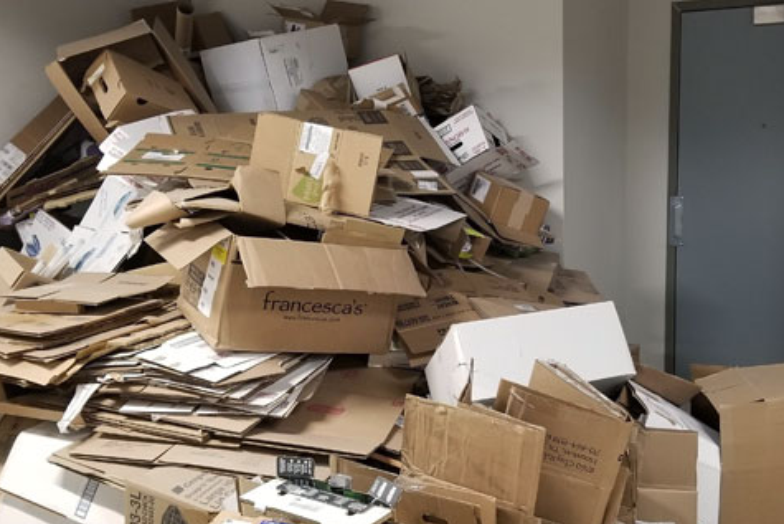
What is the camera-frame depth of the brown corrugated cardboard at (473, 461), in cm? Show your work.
Opposite edges: (402, 423), (540, 471)
True span parallel to the image plane ≈ 33.2 cm
Span in the image = sqrt((540 - 402)^2 + (471 - 423)^2) = 146 px
Focal length ≈ 990 px
Distance from the camera = focal length * true span / span in the image = 990 * 33.2 / 146 = 225.1 cm
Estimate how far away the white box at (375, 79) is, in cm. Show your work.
Opposite edges: (352, 88), (406, 71)
True span parallel to the image plane ≈ 22.8 cm
Span in the image = sqrt((406 - 352)^2 + (88 - 71)^2) = 57 px
Distance from the camera = focal length * true span / span in the image = 990 * 22.8 / 57 = 396.0 cm
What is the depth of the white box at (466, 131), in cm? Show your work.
Opposite edges: (452, 158), (504, 126)
True span parallel to the image plane ≈ 23.5 cm
Span in the image = sqrt((504 - 452)^2 + (158 - 126)^2) = 61 px
Distance from the camera = focal length * true span / span in the image = 990 * 23.5 / 61 = 381.4 cm
